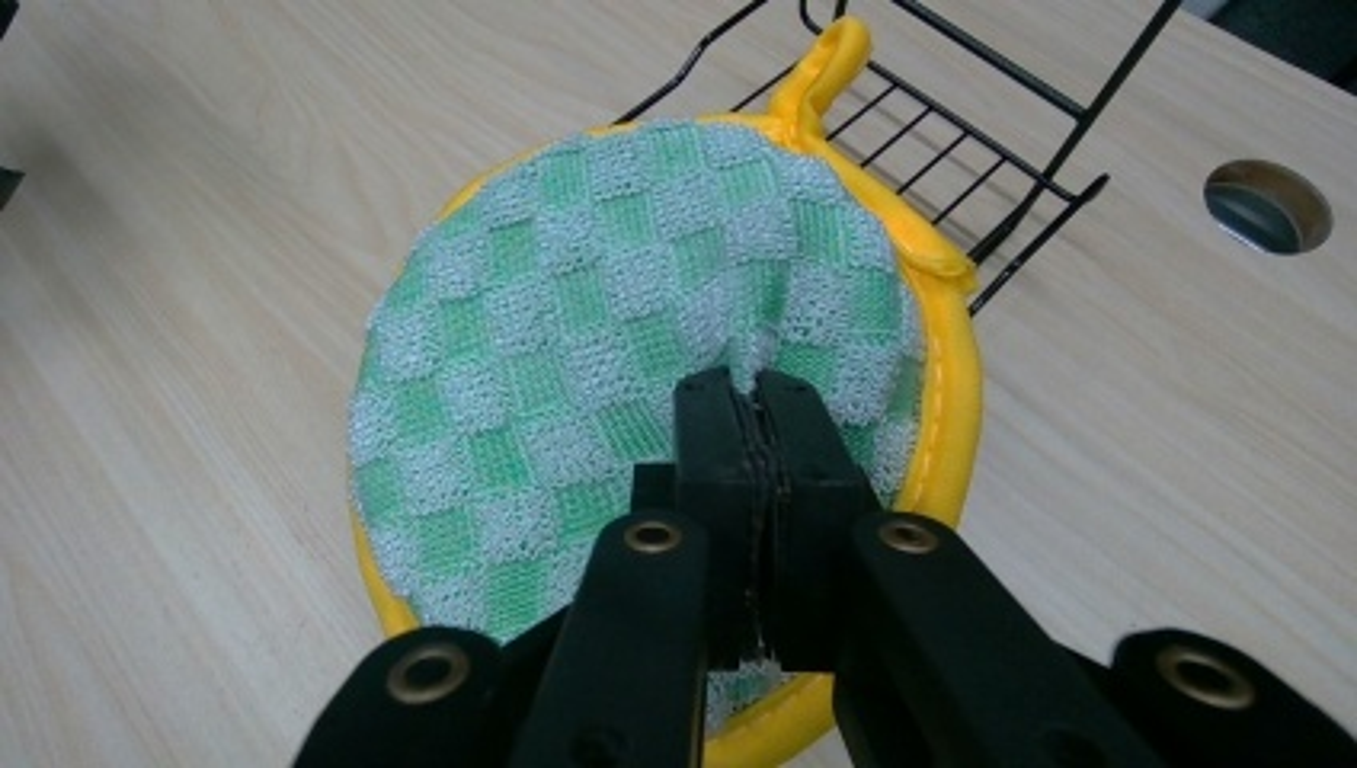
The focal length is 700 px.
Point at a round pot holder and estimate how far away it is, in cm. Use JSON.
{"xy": [676, 248], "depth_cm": 12.9}
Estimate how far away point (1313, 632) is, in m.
0.22
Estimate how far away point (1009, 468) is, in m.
0.25
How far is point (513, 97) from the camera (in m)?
0.33
